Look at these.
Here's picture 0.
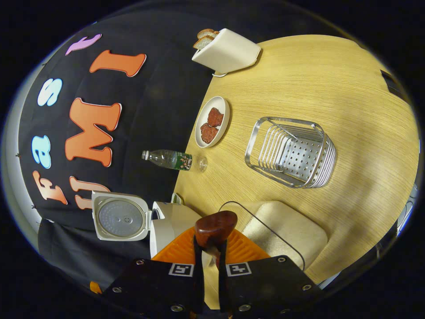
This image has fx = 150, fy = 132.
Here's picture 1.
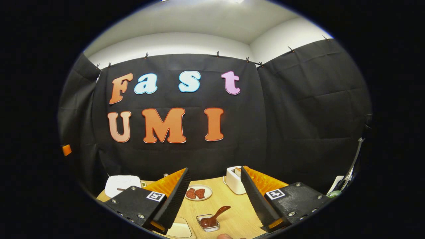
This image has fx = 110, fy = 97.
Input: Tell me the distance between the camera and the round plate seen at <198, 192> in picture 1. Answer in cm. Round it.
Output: approx. 55cm
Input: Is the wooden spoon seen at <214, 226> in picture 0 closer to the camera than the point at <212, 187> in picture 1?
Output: yes
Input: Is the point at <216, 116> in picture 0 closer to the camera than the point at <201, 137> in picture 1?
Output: yes
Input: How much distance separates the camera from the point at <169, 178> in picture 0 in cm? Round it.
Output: approx. 81cm
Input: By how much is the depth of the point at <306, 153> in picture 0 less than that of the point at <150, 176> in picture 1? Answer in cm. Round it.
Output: 51cm
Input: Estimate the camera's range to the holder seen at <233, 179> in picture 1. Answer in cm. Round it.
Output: approx. 54cm
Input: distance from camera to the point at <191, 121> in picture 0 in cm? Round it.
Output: approx. 73cm
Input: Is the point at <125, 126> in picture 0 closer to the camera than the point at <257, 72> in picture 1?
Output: yes
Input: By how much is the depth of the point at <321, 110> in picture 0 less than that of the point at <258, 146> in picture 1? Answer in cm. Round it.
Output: 79cm
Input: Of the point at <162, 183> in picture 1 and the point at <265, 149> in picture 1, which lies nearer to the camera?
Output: the point at <162, 183> in picture 1
